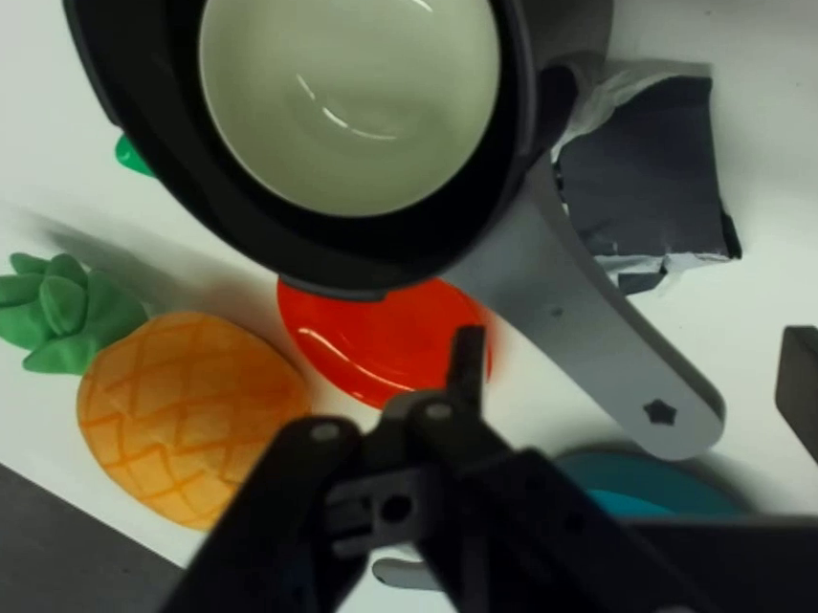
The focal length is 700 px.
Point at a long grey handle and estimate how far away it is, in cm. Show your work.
Location: (531, 274)
Opposite edges: (500, 221), (723, 413)
Apparent span = sqrt((723 - 500)^2 + (413 - 221)^2) = 294 px
True span: about 6.7 cm
Distance = focal length * true span / apparent span = 700 * 6.7 / 294 = 16.0 cm
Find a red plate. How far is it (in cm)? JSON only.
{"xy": [374, 343], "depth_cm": 29.6}
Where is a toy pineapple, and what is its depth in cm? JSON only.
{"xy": [191, 391], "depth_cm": 28.4}
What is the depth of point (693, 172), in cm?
20.1
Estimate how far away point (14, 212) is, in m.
0.358
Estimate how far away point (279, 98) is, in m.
0.203
